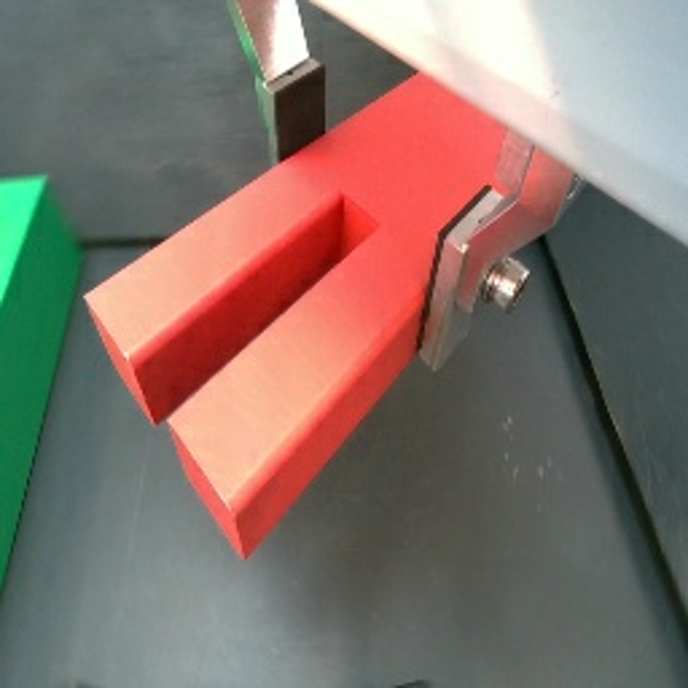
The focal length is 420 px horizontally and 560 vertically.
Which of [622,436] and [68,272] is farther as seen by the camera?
[68,272]

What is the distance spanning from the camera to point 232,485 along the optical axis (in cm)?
9.8

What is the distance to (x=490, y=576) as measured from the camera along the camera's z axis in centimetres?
19.5

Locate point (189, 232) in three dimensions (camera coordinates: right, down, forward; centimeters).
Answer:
(-4.8, -2.8, 13.8)

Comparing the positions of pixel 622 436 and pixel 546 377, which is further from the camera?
pixel 546 377

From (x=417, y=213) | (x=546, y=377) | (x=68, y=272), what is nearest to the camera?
(x=417, y=213)

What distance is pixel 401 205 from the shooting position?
0.497 ft

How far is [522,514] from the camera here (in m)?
0.208

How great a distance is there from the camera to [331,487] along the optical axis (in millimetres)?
215

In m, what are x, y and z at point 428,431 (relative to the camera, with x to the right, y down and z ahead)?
(0.050, 0.035, 0.229)

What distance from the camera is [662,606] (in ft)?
0.619

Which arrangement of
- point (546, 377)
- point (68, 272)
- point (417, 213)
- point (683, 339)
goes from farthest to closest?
point (68, 272) > point (546, 377) > point (683, 339) > point (417, 213)

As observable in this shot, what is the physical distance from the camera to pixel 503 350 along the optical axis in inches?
10.02

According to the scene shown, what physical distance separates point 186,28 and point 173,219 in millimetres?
91

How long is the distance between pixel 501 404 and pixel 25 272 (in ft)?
0.880

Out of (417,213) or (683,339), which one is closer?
(417,213)

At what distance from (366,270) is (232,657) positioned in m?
0.138

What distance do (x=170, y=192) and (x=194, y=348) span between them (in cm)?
18.6

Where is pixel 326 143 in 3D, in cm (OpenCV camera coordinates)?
(-0.4, -6.1, 16.7)

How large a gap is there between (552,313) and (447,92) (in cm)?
13.5

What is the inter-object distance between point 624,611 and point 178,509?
8.34 inches

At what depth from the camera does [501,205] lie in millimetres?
112

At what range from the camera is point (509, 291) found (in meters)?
0.117
